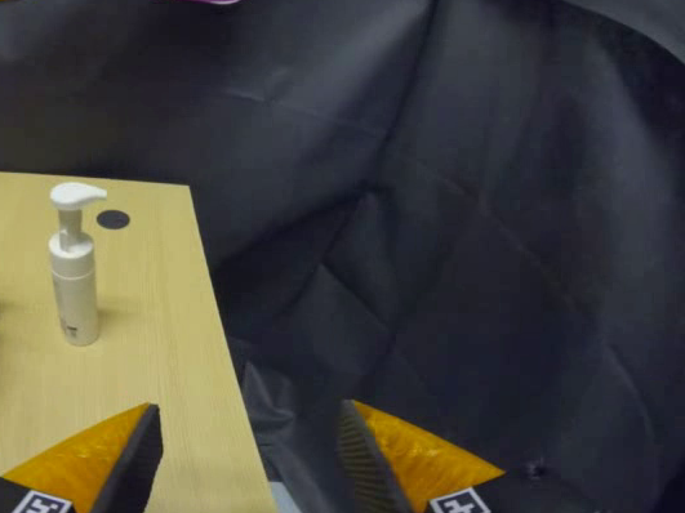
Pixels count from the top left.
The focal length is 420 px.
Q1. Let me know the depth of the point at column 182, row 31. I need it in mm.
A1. The camera is 587 mm from the point at column 182, row 31.

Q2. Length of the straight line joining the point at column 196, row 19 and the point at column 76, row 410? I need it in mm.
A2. That's roughly 684 mm.

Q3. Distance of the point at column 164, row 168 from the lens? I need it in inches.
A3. The point at column 164, row 168 sits about 29.1 in away.

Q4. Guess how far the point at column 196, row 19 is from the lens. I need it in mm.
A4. Somewhere near 584 mm.

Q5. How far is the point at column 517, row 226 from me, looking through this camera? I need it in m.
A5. Approximately 0.669 m.

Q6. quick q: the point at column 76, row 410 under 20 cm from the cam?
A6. no

